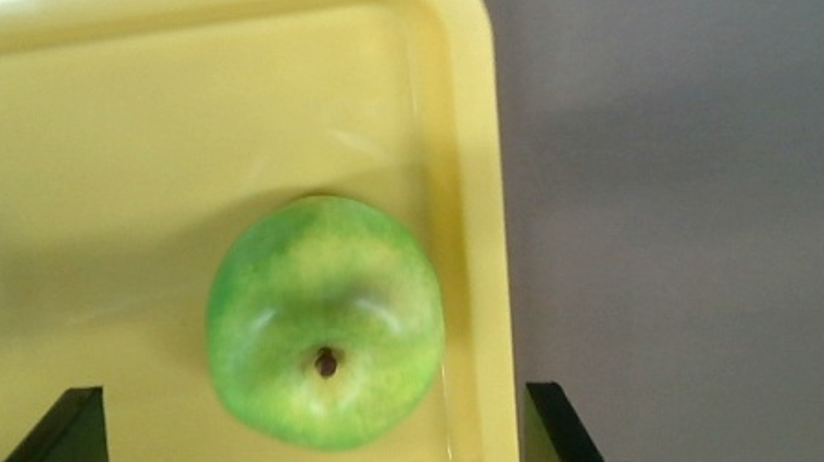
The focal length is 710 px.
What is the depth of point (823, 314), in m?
0.297
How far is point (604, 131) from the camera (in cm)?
26.5
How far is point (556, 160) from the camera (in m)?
0.268
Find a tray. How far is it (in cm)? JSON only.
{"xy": [21, 173], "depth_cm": 25.2}
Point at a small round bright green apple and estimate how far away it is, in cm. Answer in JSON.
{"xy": [323, 307], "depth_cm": 21.0}
